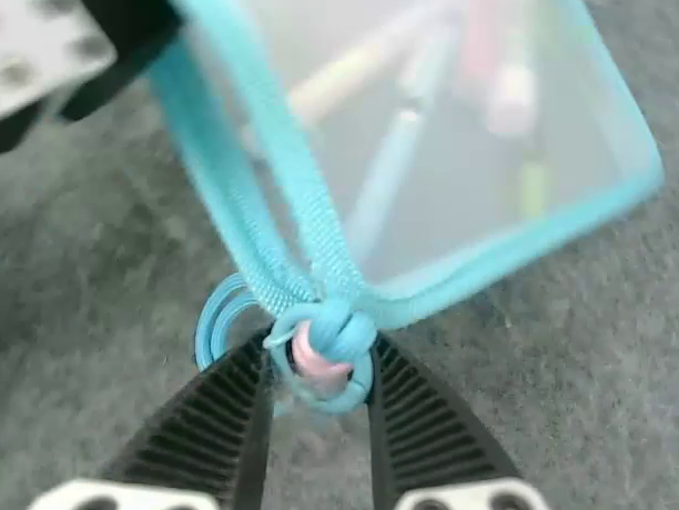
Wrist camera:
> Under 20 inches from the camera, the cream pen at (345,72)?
yes
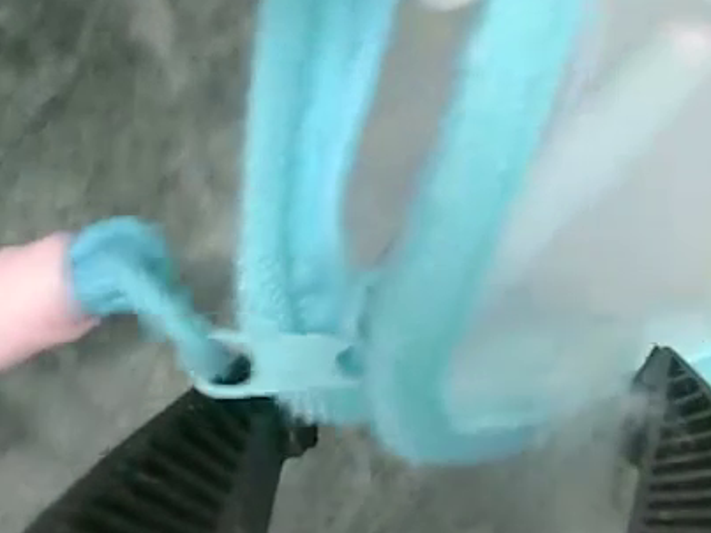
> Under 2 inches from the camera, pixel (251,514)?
no
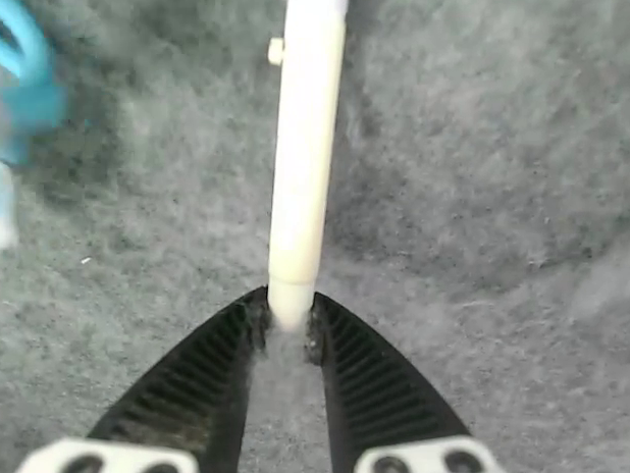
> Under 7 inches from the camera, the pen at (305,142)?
yes
